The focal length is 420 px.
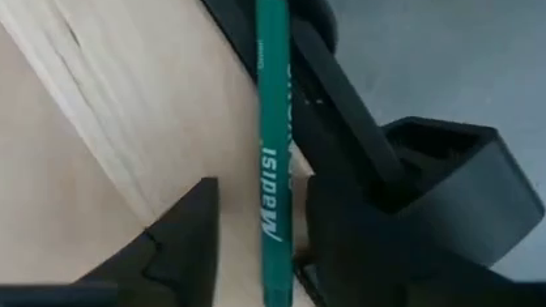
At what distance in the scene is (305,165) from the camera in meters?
0.094

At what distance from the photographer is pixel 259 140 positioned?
8.8 cm

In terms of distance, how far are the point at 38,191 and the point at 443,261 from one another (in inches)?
3.23

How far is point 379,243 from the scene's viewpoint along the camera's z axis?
0.241 feet

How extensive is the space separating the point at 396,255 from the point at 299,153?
31 millimetres

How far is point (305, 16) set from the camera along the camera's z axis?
3.46 inches

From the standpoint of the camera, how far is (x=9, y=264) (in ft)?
0.309

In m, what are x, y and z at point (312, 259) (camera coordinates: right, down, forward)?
(0.009, 0.024, 0.101)

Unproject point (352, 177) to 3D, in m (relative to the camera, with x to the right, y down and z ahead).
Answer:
(0.017, 0.005, 0.094)

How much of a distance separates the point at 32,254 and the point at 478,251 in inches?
3.85

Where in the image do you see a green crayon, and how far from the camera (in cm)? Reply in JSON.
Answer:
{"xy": [271, 153], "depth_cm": 8.7}

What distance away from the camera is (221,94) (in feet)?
0.294

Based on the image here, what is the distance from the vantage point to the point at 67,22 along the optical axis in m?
0.084

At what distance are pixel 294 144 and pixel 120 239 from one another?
4.5 centimetres

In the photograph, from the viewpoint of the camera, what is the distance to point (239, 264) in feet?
0.323
